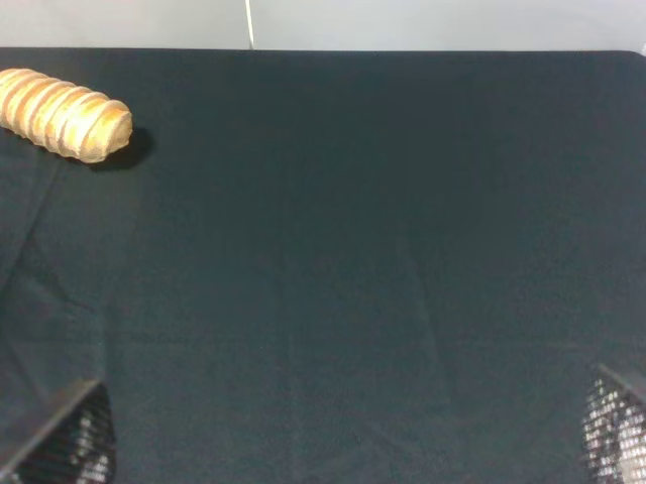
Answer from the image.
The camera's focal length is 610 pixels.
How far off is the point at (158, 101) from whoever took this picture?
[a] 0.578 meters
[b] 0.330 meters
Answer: [a] 0.578 meters
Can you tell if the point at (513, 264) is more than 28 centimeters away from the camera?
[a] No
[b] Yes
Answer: [b] Yes
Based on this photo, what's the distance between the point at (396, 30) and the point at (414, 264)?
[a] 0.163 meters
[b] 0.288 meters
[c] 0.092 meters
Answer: [b] 0.288 meters
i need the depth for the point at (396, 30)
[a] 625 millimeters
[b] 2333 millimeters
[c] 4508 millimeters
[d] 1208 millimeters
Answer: [a] 625 millimeters
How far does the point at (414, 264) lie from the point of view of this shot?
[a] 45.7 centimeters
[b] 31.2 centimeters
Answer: [a] 45.7 centimeters
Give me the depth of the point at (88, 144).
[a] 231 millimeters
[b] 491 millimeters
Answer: [b] 491 millimeters
